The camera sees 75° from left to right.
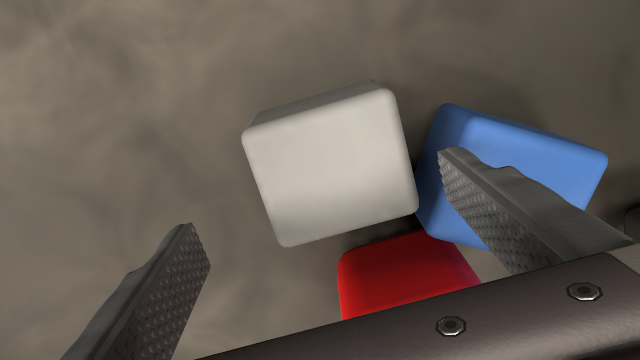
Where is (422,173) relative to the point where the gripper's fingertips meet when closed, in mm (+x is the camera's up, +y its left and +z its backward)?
(18, -58, -51)

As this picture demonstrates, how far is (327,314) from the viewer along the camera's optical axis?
11.31 inches

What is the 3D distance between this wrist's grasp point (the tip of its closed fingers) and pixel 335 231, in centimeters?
2.7

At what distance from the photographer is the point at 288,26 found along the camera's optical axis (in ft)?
0.747

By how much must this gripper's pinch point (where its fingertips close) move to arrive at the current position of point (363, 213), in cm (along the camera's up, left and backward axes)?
(-0.3, -2.2, -1.9)

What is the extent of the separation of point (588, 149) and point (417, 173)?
0.085 m

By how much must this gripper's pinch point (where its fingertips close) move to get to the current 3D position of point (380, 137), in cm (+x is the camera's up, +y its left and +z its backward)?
(3.3, -2.8, -0.7)

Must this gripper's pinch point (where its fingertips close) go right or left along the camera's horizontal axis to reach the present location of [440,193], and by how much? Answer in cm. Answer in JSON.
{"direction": "right", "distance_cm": 6.0}

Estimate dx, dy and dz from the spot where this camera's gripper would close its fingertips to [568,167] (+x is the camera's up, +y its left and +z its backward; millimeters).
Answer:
(20, -119, -14)

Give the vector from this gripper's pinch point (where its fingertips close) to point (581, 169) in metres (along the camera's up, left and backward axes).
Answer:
(0.019, -0.126, -0.015)

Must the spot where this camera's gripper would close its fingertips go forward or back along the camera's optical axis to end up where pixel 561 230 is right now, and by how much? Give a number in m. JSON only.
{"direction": "back", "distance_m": 0.088}

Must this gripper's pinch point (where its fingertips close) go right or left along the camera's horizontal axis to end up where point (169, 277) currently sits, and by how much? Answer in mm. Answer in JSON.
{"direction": "left", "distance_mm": 54}

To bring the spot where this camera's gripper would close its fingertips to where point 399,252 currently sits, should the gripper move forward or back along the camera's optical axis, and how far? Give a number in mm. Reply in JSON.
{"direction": "forward", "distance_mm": 52}

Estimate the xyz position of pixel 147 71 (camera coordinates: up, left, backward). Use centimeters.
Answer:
(6.1, 9.6, -23.3)

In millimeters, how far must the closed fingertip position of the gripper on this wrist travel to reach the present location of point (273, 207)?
28

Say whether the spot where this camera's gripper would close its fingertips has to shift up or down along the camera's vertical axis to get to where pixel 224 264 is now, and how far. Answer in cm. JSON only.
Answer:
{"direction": "down", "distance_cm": 4.2}

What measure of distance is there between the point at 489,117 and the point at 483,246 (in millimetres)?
65

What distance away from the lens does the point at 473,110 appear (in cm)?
22.9

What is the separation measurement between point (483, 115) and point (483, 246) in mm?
66

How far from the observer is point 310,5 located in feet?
0.737
